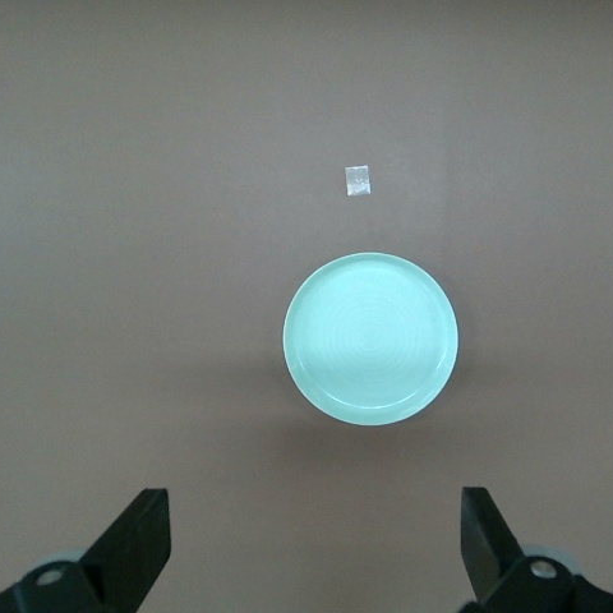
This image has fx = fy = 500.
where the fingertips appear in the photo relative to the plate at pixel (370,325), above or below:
below
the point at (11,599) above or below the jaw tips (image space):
below
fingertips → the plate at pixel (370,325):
37.3cm
